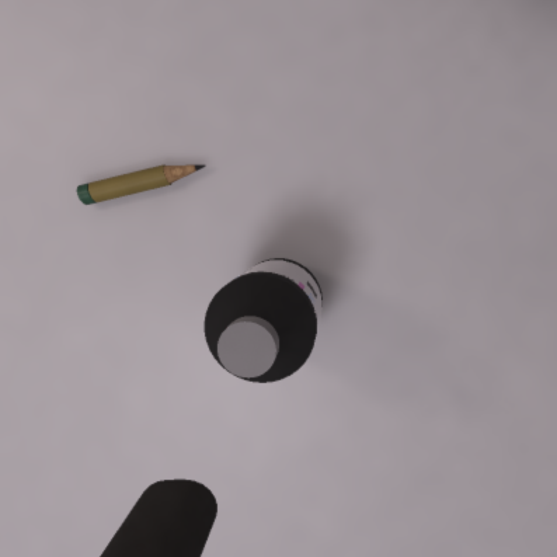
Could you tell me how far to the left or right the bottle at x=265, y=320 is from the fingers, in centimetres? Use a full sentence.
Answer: The lateral offset of the bottle at x=265, y=320 from the gripper fingertips is 6.4 cm left.
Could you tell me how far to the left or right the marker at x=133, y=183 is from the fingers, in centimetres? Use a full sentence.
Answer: The lateral offset of the marker at x=133, y=183 from the gripper fingertips is 16.9 cm left.
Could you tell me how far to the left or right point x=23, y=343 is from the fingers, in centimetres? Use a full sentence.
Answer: The lateral offset of point x=23, y=343 from the gripper fingertips is 27.5 cm left.
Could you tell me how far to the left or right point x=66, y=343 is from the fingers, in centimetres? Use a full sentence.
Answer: The lateral offset of point x=66, y=343 from the gripper fingertips is 24.1 cm left.
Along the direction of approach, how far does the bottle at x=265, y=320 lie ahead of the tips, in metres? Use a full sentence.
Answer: Projected onto the approach axis, the distance from the fingertips to the bottle at x=265, y=320 comes to 0.181 m.
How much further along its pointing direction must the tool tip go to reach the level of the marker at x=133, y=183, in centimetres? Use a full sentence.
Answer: For the fingertips to be even with the marker at x=133, y=183, the arm must advance 28.9 cm.
